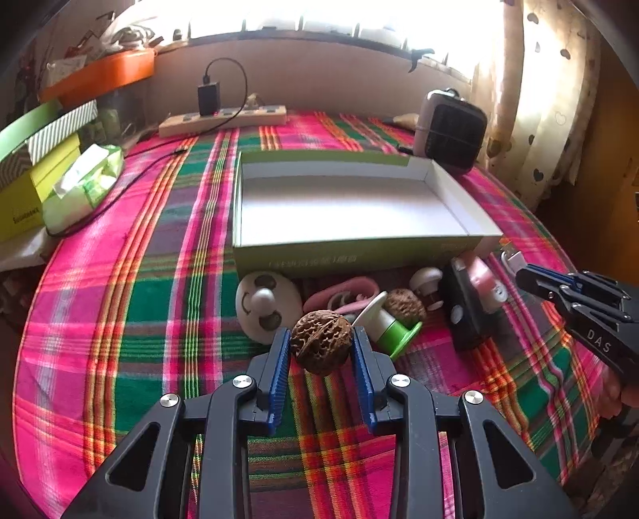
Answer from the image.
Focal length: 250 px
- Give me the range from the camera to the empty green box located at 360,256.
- The empty green box located at 360,256 sits about 16.5 cm away.
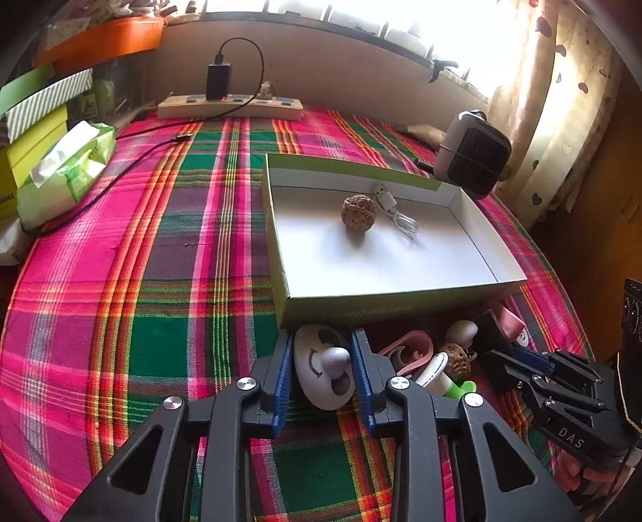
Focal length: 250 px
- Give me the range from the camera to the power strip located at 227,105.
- The power strip located at 227,105 sits about 31.3 cm away.
